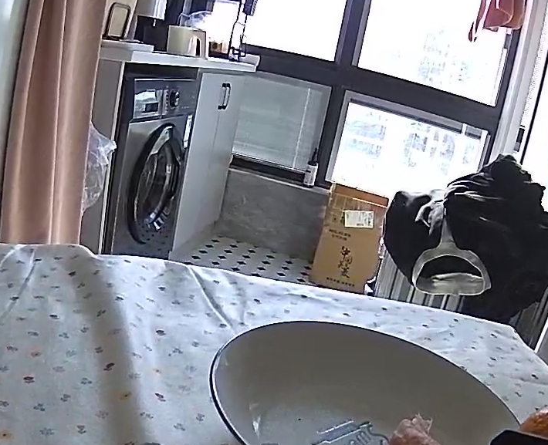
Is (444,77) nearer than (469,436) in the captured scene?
No

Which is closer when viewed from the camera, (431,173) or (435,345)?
(435,345)

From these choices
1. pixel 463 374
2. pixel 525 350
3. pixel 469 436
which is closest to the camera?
pixel 469 436

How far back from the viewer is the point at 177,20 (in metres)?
2.811

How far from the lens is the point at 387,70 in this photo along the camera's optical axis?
281.2cm

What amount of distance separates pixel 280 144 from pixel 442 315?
2.479m

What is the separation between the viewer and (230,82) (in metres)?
2.638

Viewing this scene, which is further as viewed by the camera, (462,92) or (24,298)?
(462,92)

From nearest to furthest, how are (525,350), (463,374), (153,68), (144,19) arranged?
(463,374) < (525,350) < (153,68) < (144,19)

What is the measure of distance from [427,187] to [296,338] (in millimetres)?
2626

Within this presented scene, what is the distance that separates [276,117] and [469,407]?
2732mm

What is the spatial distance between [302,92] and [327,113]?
0.551ft

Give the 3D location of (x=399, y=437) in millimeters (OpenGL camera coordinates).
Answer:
(80, -129, -330)

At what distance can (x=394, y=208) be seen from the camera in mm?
1329

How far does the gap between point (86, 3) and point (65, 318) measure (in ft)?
3.339

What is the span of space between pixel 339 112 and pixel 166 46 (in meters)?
1.163

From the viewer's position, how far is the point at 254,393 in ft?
1.142

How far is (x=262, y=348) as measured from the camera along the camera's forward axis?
378mm

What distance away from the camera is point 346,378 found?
0.397m

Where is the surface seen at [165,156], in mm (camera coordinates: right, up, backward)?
(-380, 241, -2015)

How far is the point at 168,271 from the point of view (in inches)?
21.75

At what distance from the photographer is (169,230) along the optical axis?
2.252 metres

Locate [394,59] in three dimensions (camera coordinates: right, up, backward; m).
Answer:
(0.614, 0.834, -2.790)
